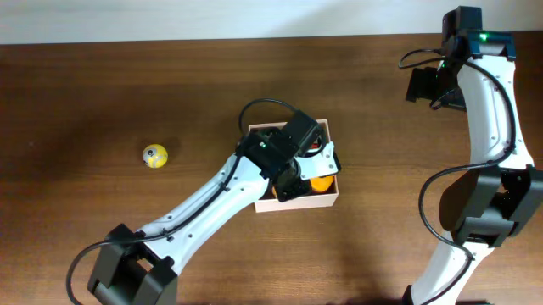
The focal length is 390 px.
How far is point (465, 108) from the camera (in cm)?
74.8
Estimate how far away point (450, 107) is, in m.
0.761
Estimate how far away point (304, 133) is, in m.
0.602
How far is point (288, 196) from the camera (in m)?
0.715
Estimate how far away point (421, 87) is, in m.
0.763
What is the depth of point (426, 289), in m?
0.652
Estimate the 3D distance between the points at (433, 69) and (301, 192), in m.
0.362
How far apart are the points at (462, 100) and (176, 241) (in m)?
0.596
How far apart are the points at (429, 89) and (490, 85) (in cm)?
22.0
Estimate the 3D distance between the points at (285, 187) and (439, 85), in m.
0.342
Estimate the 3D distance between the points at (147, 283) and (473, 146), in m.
0.461
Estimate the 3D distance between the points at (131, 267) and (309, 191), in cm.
34.1
